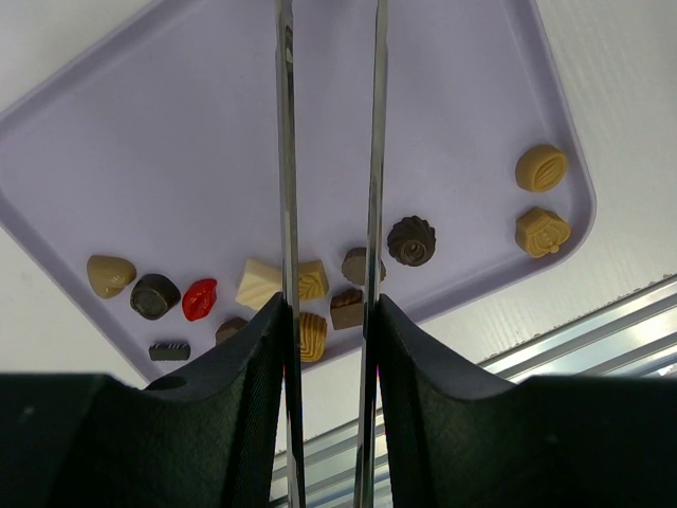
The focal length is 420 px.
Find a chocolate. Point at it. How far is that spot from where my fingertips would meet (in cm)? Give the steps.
Where the fingertips would meet: pixel (330, 307), depth ≈ 14.9 cm
Chocolate: pixel (413, 240), depth ≈ 23.1 cm
Forward = object depth - fingertip depth = 23.1 - 14.9 = 8.2 cm
Right of the fingertips ≈ 4.4 cm
Down from the fingertips ≈ -2.7 cm
Total distance = √(forward² + right² + down²) = √(8.2² + 4.4² + (-2.7)²) = 9.7 cm
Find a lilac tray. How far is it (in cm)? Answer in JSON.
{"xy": [140, 158], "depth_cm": 23.4}
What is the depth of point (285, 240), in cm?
25.2
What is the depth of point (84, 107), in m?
0.224
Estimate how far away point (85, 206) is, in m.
0.247
